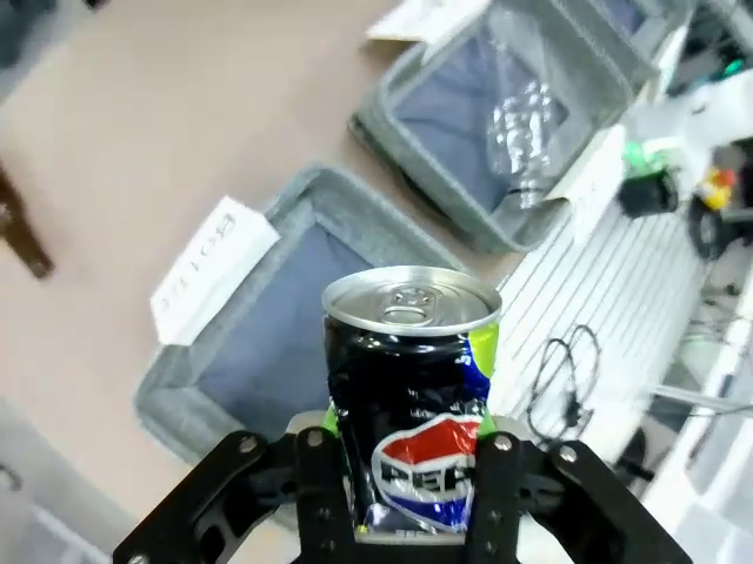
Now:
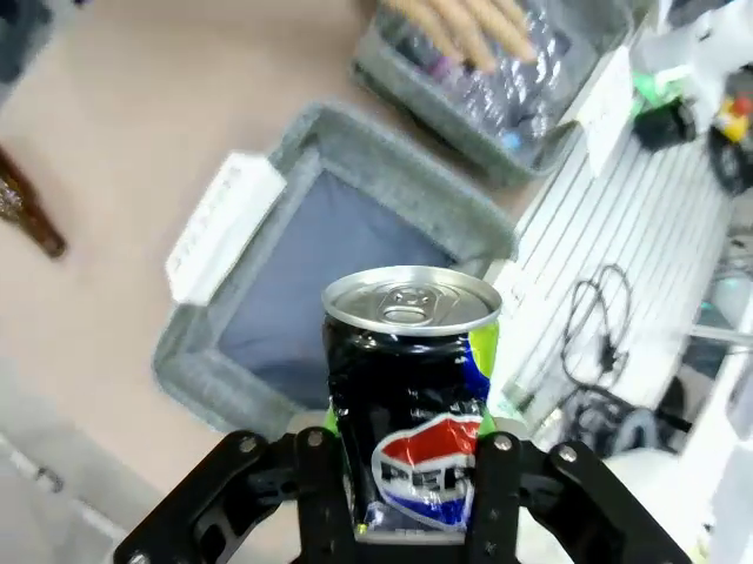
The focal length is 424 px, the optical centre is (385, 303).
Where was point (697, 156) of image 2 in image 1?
[676, 224]
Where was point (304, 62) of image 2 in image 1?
[304, 107]
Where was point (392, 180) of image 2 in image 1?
[381, 238]
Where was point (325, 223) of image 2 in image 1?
[311, 273]
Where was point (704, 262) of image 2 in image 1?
[673, 324]
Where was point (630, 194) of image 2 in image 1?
[607, 258]
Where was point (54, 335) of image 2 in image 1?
[35, 356]
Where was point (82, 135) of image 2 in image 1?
[77, 155]
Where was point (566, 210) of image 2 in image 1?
[544, 272]
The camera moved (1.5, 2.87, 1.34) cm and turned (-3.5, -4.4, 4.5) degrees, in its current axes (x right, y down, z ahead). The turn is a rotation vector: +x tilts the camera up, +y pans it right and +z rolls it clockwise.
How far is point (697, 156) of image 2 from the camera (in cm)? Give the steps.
Same point in image 1: (676, 224)
Lens distortion: too large to triangulate
Depth ~ 61.0 cm
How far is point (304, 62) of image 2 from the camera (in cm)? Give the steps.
Same point in image 1: (304, 107)
Lens distortion: too large to triangulate
Depth ~ 42.4 cm
